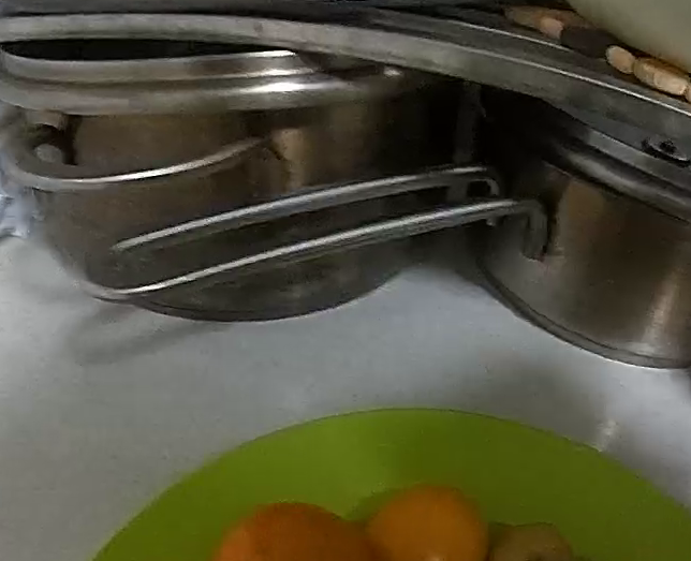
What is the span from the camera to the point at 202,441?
0.716 feet

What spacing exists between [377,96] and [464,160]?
67 mm

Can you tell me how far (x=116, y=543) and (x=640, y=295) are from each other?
0.208 meters

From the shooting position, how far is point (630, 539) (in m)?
0.179

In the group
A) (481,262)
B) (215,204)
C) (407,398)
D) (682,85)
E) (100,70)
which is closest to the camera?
(682,85)

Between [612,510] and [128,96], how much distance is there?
0.195m

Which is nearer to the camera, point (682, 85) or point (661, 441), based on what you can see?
point (682, 85)

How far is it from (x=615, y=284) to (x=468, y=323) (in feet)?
0.215

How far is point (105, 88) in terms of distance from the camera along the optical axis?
0.628 ft

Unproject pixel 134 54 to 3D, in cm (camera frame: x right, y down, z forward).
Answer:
(-6.5, -7.7, 20.0)

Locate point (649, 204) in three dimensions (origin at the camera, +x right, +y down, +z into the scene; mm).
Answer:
(107, -32, 217)

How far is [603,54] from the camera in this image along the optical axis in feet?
0.595

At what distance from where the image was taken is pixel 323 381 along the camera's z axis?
24.4 cm

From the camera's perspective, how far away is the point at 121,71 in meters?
0.189

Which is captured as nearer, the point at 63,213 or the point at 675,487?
the point at 675,487

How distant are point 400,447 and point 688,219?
13.1 centimetres

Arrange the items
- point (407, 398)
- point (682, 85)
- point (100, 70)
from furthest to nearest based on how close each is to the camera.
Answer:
point (407, 398) > point (100, 70) > point (682, 85)

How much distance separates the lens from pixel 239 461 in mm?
187

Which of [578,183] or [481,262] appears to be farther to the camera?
[481,262]

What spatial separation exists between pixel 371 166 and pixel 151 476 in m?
0.131

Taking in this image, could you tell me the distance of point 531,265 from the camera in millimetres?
264

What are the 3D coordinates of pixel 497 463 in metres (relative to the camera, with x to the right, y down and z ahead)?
(0.048, 0.055, 0.197)

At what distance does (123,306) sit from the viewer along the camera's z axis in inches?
10.74
